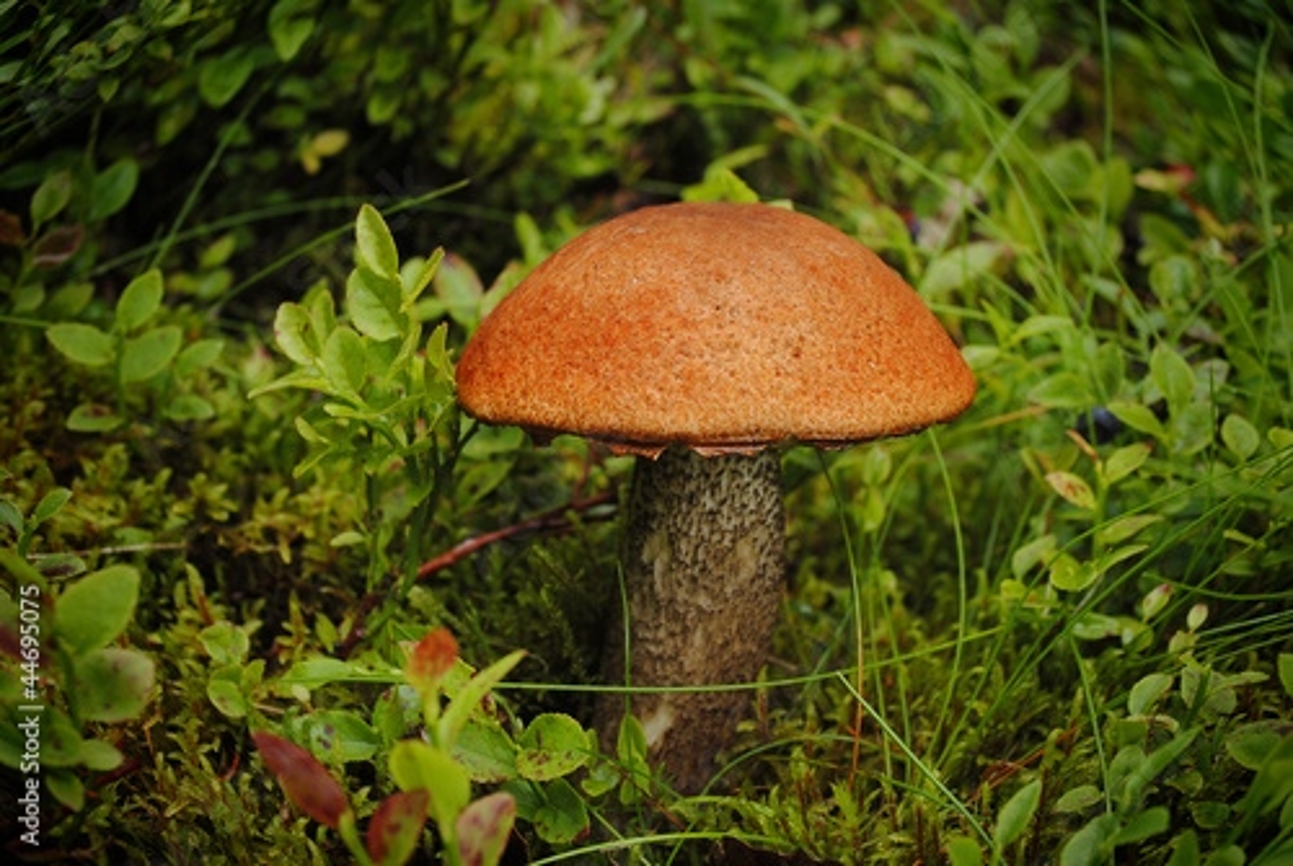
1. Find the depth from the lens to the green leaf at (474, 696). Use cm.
About 14.3 cm from the camera.
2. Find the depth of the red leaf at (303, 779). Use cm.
About 15.3 cm from the camera.
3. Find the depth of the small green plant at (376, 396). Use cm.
About 19.6 cm from the camera.
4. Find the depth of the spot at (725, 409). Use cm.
About 17.7 cm from the camera.
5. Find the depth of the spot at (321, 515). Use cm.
About 27.7 cm from the camera.
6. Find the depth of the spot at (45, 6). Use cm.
About 21.1 cm from the camera.
